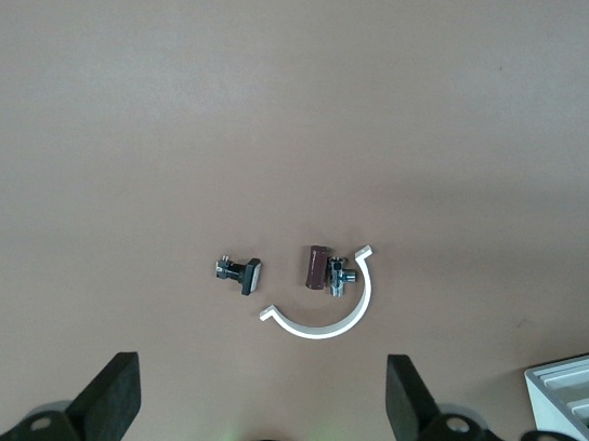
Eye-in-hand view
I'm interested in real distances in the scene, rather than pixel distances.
Input: I want to know how far the point at (525,237) is from the point at (487,209).
Output: 7.4 cm.
Input: When you look at this picture and think about how far things are from the camera, which would you say is nearer, the point at (487,209) or the point at (220,440)?
Output: The point at (487,209).
Input: Estimate how far from the lens the point at (353,226) is.
Output: 62.6 cm.
Input: Estimate the true distance between the point at (220,440) and the point at (470,21).
Output: 75.7 cm.
Input: Can you tell if the point at (550,18) is more than 40 cm away from the camera? Answer yes or no.
Output: Yes.
